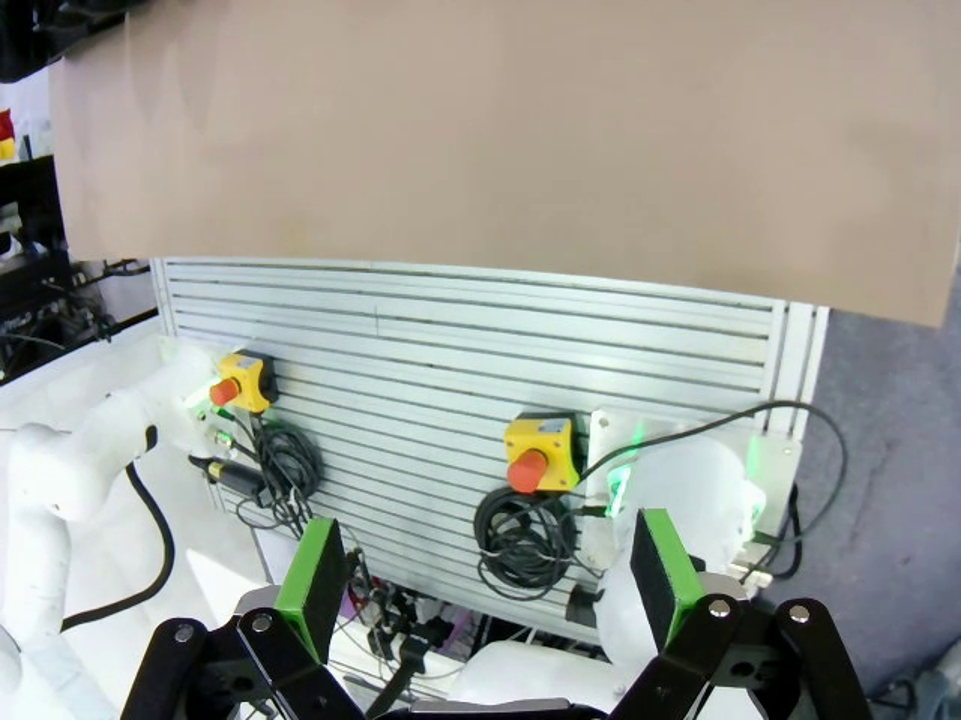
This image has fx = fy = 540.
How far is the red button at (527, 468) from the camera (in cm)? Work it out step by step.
Actual size ≈ 4.8 cm
Endpoints: (516, 489), (537, 451)
Apparent size = sqrt((537 - 516)^2 + (489 - 451)^2) = 43 px
Depth = focal length * actual size / apparent size = 540 * 4.8 / 43 = 60.3 cm
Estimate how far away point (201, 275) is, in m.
0.825
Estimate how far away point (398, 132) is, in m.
0.433
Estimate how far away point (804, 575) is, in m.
1.367
